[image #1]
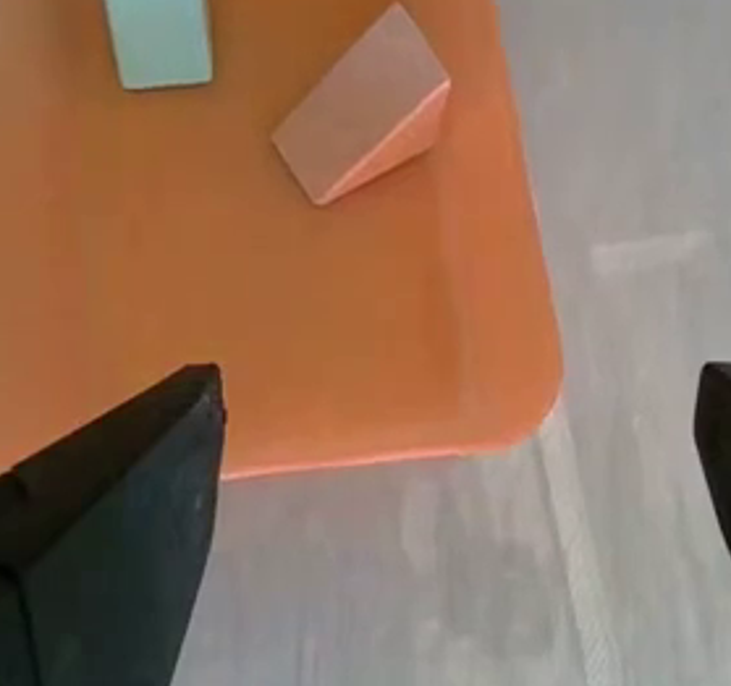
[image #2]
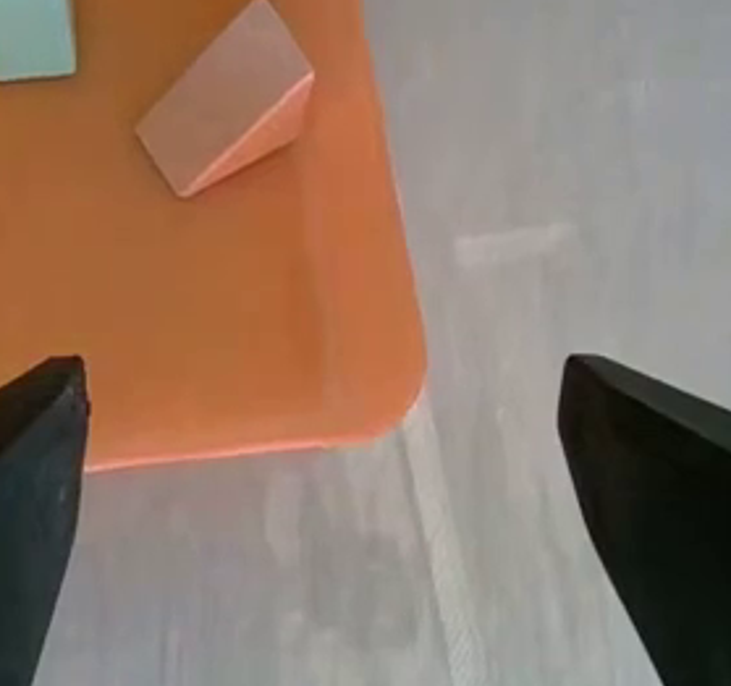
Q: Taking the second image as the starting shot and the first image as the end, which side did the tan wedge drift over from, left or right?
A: left
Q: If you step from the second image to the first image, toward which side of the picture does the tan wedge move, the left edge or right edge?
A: right edge
